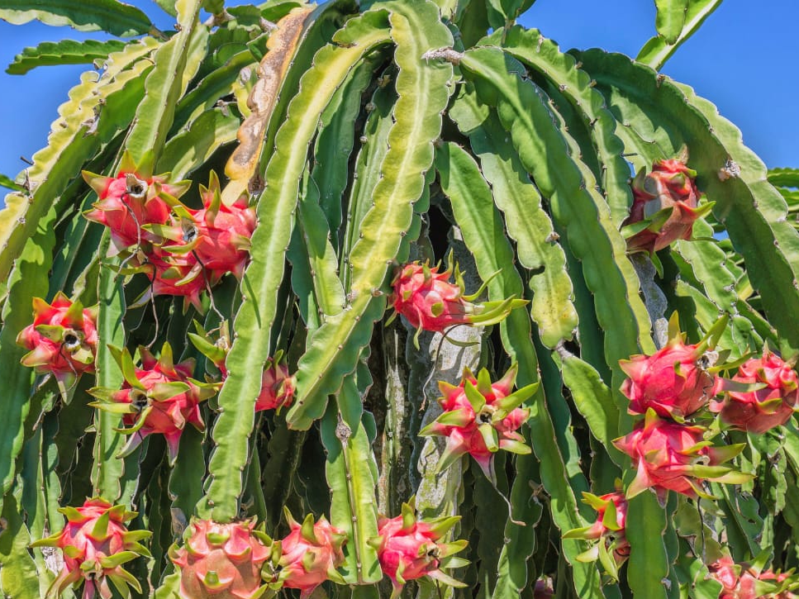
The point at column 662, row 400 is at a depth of 1.19 m.
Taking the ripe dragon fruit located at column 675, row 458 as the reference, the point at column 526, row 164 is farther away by 0.27 m.
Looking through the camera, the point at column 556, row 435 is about 1.38 m away.
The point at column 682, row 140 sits 1.53 m from the camera.
